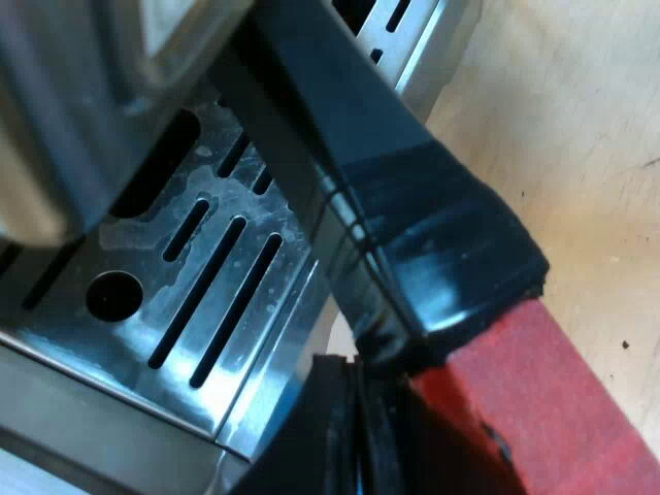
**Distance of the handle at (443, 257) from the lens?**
~0.082 m

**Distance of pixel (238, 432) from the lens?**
~0.209 m

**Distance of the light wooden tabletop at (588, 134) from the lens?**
~0.374 m

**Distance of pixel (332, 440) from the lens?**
~0.085 m

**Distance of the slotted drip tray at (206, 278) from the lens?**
~0.228 m

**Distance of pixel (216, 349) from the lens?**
~0.218 m

